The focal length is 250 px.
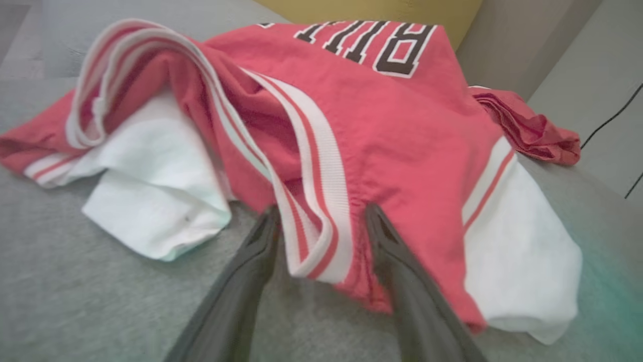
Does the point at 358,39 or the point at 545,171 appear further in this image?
the point at 545,171

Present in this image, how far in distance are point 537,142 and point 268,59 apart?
305 millimetres

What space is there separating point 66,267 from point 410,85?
17.6cm

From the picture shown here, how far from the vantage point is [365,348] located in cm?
8.7

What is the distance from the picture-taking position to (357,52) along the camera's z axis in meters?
0.149

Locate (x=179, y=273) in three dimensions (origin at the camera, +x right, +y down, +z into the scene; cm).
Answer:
(-5.0, 2.9, 8.5)

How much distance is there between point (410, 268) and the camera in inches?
2.88

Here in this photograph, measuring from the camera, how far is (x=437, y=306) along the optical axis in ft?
0.203

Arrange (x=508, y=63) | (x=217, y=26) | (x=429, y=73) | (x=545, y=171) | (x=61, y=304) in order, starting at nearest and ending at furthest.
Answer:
(x=61, y=304) < (x=429, y=73) < (x=545, y=171) < (x=217, y=26) < (x=508, y=63)

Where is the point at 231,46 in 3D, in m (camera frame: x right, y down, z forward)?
(-0.053, -0.087, 0.144)

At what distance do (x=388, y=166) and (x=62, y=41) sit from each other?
43.4 cm

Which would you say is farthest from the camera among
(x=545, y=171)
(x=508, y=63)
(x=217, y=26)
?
(x=508, y=63)

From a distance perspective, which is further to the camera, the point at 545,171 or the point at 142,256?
the point at 545,171

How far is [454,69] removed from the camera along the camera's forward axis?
5.85 inches

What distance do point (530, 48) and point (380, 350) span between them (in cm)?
85.8

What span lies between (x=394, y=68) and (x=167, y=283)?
156mm

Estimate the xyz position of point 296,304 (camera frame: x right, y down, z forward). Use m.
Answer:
(-0.009, 0.042, 0.090)

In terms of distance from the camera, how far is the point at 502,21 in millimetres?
597

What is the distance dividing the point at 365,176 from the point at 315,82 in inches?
2.31

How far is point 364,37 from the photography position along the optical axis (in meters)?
0.155

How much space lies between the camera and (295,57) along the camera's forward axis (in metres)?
0.139

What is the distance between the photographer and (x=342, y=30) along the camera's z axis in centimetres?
16.0

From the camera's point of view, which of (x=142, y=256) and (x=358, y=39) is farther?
(x=358, y=39)
